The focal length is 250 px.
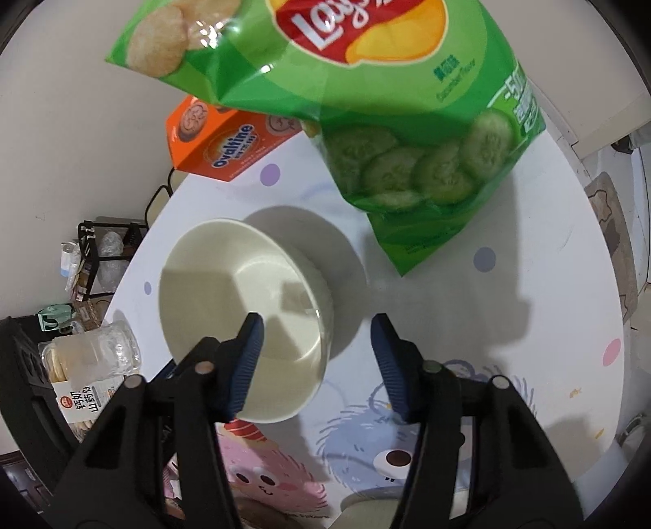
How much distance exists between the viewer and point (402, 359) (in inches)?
3.24

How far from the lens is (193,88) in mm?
68

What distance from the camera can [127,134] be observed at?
55.5 cm

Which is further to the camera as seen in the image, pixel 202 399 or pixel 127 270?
pixel 127 270

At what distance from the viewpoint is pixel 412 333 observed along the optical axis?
140 mm

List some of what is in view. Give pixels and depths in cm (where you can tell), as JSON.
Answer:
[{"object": "biscuit pack", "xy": [81, 387]}, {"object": "cream bowl", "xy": [240, 309], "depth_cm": 18.4}, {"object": "pale green bowl", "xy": [366, 511]}, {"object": "orange Ovaltine box", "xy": [220, 143], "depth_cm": 13.2}, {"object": "green chips bag", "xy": [366, 102], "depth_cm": 6.2}]

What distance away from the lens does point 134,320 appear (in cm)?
25.8

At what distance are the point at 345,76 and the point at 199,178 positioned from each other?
6.95 inches

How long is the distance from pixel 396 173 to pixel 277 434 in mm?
226

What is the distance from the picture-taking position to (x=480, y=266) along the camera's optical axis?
0.404 feet

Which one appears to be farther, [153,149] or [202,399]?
[153,149]

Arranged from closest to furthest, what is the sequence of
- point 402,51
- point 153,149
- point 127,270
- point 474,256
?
1. point 402,51
2. point 474,256
3. point 127,270
4. point 153,149

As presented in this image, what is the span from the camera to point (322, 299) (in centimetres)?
11.7

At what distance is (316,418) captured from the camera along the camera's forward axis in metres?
0.17

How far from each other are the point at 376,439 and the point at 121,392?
0.17 m

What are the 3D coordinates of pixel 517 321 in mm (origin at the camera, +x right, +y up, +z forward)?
(126, -41, 114)

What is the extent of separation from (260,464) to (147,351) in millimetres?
195

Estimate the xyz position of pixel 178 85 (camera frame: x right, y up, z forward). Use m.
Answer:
(-0.051, 0.063, 0.066)
